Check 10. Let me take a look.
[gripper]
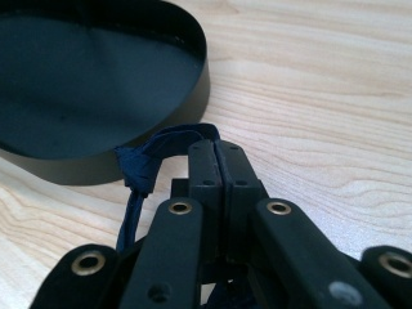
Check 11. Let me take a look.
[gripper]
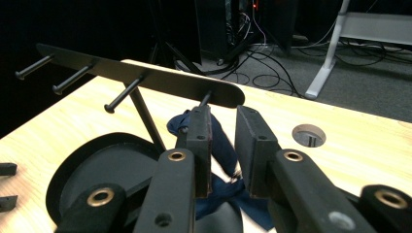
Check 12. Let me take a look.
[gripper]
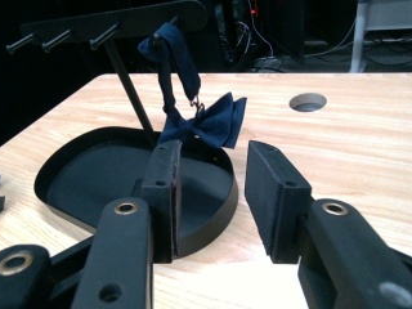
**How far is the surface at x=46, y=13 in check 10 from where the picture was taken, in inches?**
About 10.9 inches.

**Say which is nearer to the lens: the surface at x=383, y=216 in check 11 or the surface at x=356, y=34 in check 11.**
The surface at x=383, y=216 in check 11.

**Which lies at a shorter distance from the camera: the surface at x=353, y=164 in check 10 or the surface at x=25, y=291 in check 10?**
The surface at x=25, y=291 in check 10.

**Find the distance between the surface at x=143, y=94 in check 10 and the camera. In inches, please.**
About 7.8 inches.

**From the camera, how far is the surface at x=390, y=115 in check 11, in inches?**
About 44.4 inches.

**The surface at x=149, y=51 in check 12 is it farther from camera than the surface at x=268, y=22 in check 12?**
No.

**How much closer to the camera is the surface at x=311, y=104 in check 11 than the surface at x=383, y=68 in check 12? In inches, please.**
45.9 inches.

